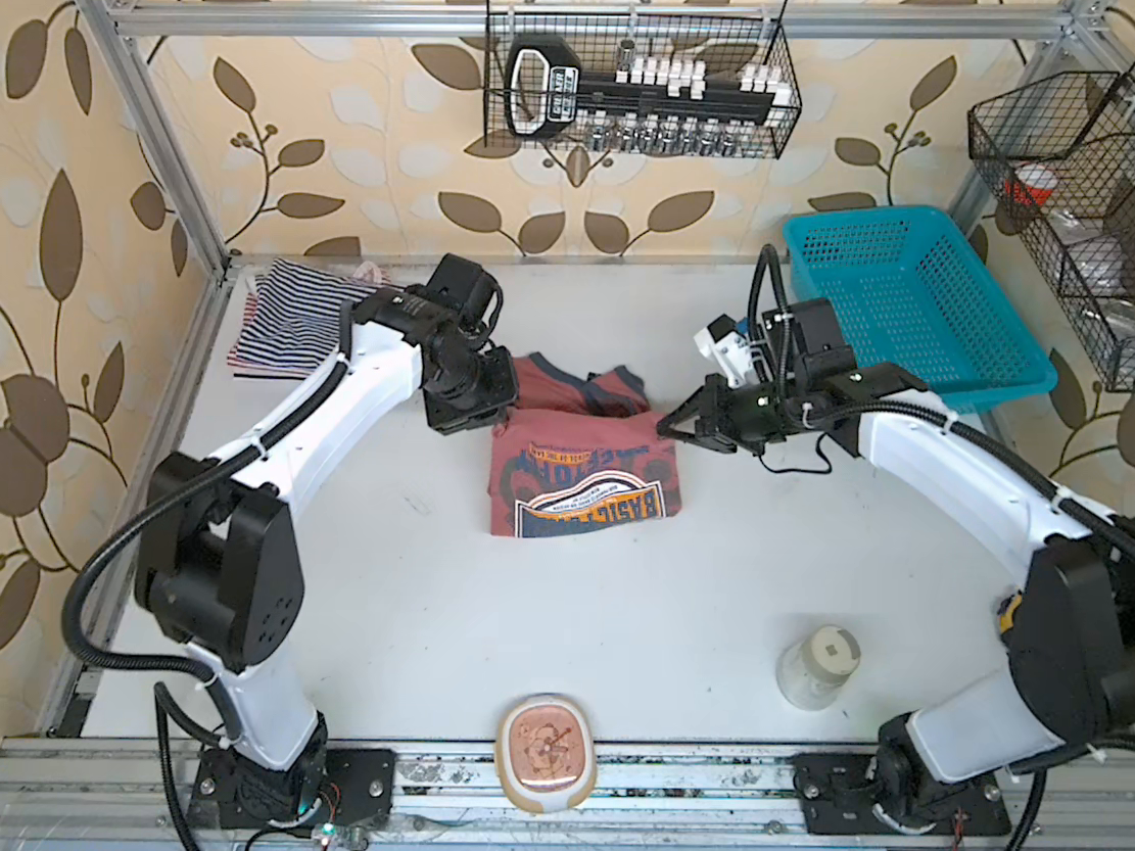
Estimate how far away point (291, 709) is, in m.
0.624
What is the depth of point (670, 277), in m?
1.210
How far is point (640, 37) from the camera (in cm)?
93.7
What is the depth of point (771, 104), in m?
0.854
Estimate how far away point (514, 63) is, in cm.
82.2
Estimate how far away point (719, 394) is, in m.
0.765
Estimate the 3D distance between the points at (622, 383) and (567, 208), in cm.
30.7
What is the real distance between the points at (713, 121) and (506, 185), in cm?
37.0
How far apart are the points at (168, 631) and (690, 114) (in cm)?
71.4
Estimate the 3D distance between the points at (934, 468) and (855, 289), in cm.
69.5
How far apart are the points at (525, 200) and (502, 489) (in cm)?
48.9
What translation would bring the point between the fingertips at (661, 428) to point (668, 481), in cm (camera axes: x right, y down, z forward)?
1.3, 6.5, 2.6
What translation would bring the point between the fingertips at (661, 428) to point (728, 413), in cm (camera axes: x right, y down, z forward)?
5.3, -2.6, -8.8
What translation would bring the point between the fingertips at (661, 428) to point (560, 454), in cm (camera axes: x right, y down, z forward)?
-11.6, 2.6, -2.2
